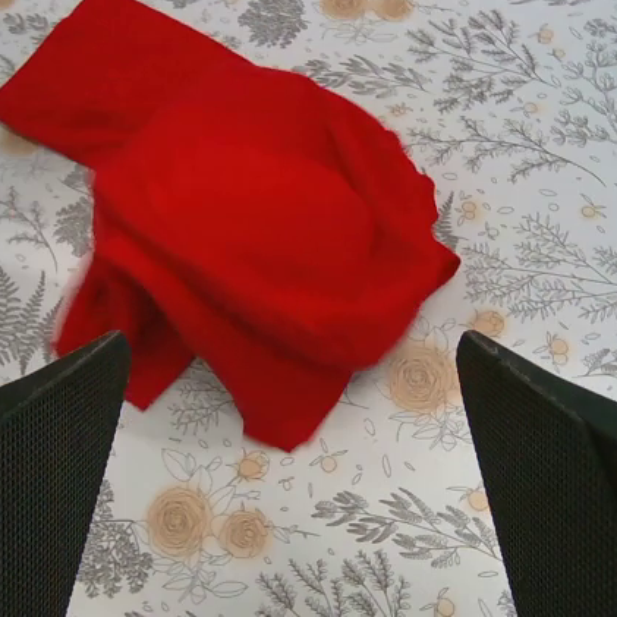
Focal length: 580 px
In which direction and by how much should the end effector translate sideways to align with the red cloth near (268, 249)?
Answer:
Left 1.4 centimeters.
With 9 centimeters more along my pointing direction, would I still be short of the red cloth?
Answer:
Yep.
